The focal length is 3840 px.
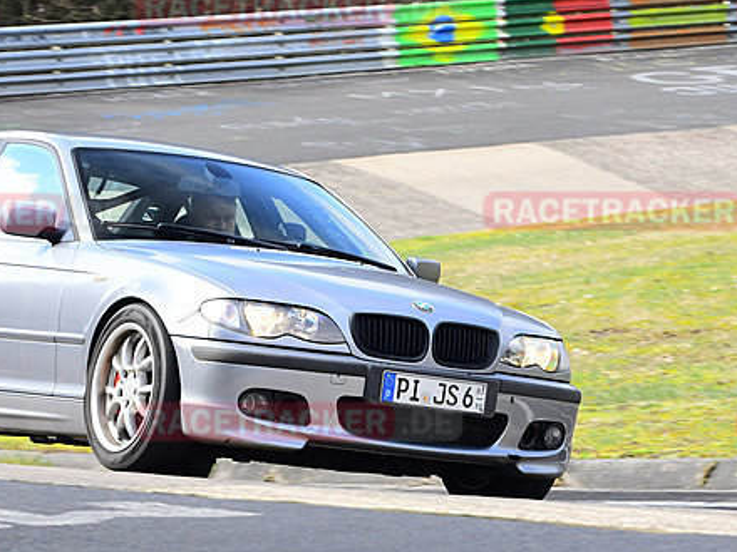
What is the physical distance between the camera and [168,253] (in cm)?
1577

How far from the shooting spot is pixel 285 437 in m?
14.9

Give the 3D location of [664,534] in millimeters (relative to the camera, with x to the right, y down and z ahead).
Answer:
(945, 827, 12305)

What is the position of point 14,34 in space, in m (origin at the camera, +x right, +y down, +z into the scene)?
(-5.22, -3.56, 56.49)

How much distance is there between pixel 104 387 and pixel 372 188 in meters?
25.2

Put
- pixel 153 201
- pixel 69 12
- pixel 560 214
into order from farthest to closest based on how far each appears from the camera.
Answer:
pixel 69 12 > pixel 560 214 > pixel 153 201

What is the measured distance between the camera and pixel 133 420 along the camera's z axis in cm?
1529

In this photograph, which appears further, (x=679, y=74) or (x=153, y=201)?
(x=679, y=74)

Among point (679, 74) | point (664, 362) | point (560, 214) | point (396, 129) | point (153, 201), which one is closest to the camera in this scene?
point (153, 201)

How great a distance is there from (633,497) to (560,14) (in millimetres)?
46646

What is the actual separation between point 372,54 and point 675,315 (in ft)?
113

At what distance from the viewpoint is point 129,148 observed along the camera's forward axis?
17.6m

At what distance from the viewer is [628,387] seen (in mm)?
22785

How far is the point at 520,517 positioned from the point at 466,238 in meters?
23.4

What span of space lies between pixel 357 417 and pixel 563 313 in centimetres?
1246

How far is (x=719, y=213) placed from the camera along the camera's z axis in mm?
38282

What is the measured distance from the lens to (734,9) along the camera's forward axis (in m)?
65.7

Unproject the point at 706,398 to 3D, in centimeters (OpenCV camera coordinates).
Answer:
(191, 70, 2182)

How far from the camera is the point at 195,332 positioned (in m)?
14.9

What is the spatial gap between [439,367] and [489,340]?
52 cm

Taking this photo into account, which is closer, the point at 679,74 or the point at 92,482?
the point at 92,482

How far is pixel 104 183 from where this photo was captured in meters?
17.0

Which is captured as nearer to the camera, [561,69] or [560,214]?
[560,214]
